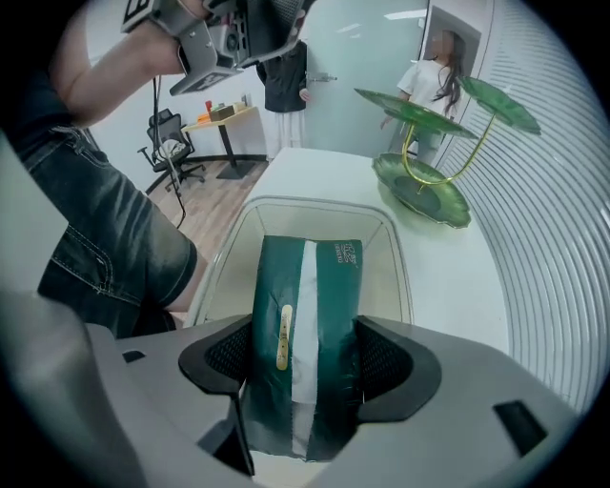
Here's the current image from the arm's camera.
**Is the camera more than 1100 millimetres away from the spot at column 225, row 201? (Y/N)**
Y

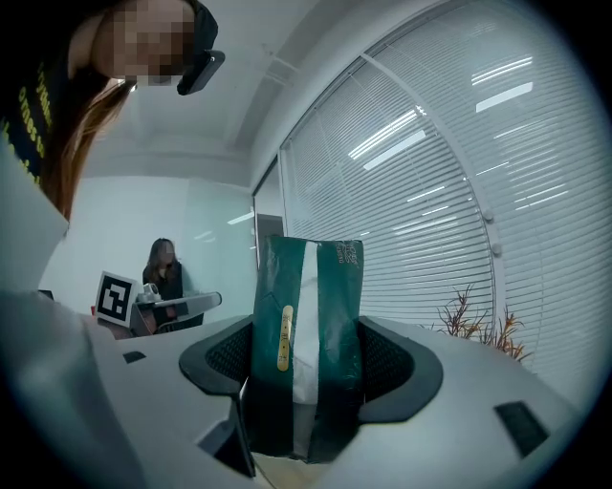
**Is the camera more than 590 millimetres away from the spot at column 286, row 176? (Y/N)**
Y

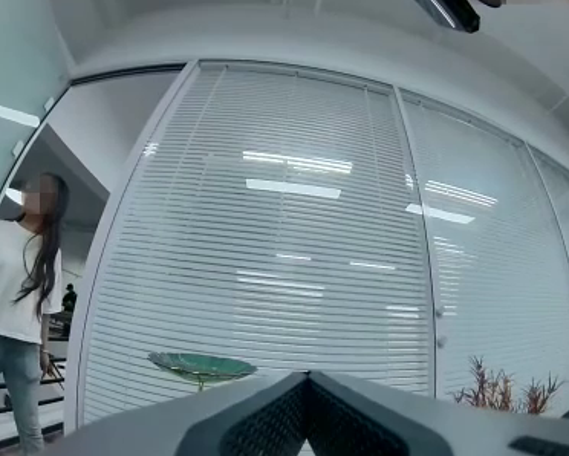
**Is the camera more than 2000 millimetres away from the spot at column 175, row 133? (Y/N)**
N

